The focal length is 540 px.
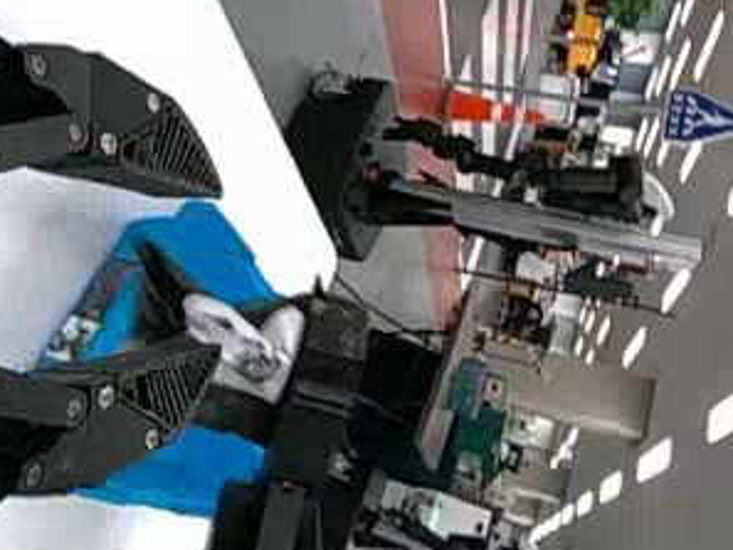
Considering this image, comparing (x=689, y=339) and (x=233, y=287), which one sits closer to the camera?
(x=233, y=287)

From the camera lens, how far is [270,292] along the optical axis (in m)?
0.59

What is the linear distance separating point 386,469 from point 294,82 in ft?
8.15

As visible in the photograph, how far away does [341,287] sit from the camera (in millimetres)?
3043

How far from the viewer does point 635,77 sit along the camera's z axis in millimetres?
10080

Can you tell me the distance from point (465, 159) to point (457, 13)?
2331 mm

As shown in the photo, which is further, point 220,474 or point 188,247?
point 220,474

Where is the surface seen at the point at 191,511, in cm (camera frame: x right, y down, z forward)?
(-17.2, 23.4, 53.6)

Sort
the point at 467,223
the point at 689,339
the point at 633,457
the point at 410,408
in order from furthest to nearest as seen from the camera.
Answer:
the point at 633,457
the point at 689,339
the point at 410,408
the point at 467,223

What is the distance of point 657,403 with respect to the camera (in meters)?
6.45

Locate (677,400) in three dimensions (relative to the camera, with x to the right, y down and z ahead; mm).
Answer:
(3418, 1385, 5681)

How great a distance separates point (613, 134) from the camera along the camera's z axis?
10093mm

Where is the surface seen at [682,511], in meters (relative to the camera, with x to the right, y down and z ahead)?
(2.926, 2.198, 4.783)

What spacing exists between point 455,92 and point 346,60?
5.937ft

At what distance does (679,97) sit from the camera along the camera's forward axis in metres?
3.27

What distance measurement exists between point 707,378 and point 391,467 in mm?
3494

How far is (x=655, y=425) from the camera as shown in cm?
625.4

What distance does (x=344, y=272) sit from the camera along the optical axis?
3078 mm

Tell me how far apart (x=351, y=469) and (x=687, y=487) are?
3.50 meters

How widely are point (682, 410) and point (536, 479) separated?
3820 mm

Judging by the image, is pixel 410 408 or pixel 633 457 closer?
pixel 410 408

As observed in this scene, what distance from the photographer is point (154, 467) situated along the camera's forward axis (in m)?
0.55

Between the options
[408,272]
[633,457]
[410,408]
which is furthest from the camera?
[633,457]
